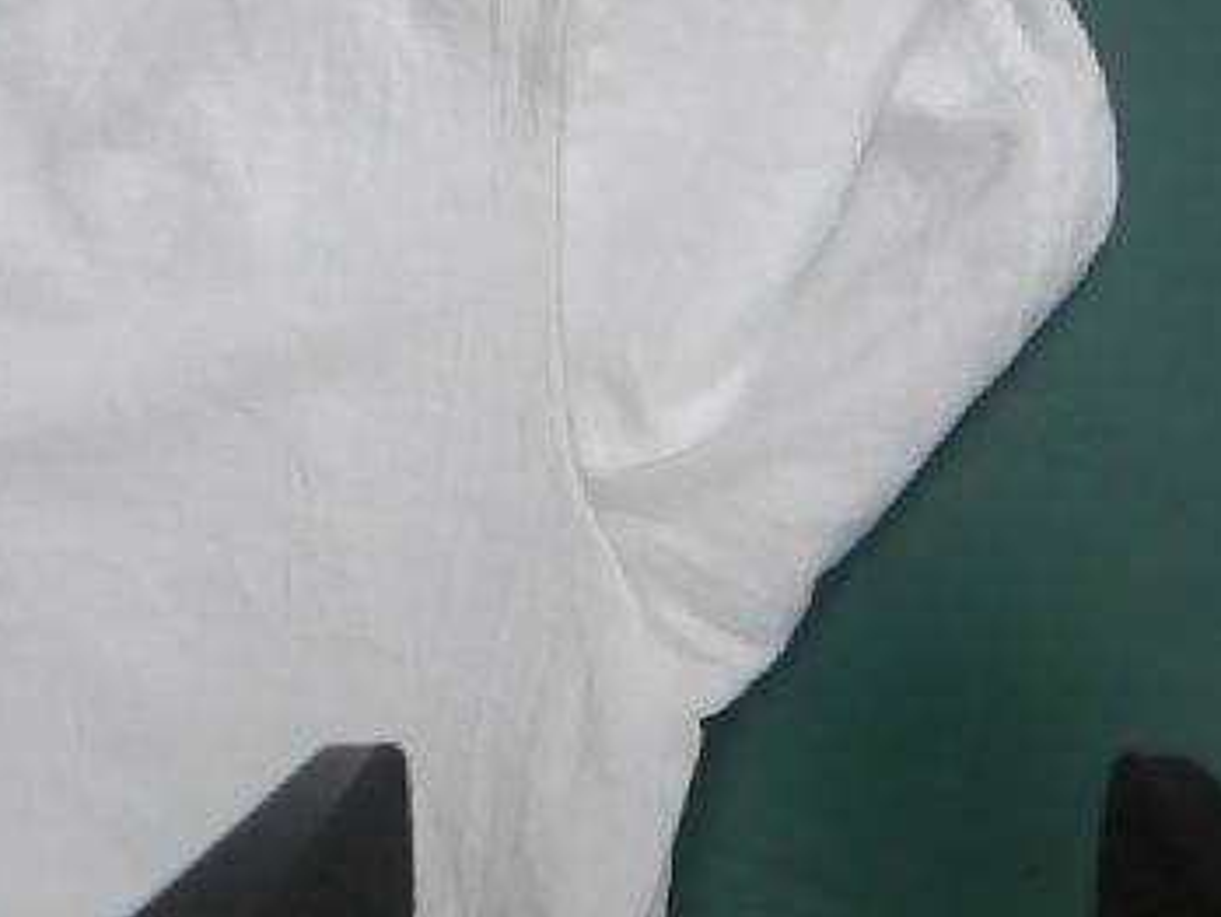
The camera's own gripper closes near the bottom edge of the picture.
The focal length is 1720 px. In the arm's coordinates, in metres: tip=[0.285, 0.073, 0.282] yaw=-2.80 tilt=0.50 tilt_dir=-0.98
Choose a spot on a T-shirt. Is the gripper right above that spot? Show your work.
T-shirt: at (330, 194)
Spot straight below the gripper: (880, 728)
Error right in the image ≈ -0.106 m
Error up in the image ≈ 0.099 m
Image right, in the arm's axes = (cos(yaw), sin(yaw)) = (cos(-2.80), sin(-2.80)) = (-0.942, -0.335)
Image up, in the arm's axes = (-sin(yaw), cos(yaw)) = (0.335, -0.942)
Move = error right × image right + error up × image up = -0.106 × (-0.942, -0.335) + 0.099 × (0.335, -0.942) = (0.133, -0.058) m
Target = tip + move = (0.285, 0.073) + (0.133, -0.058) = (0.418, 0.015) m
Length of the move = √(0.133² + (-0.058)²) = 0.145 m
Lined up (within 0.02 m)? 0.145 ≥ 0.02, so no
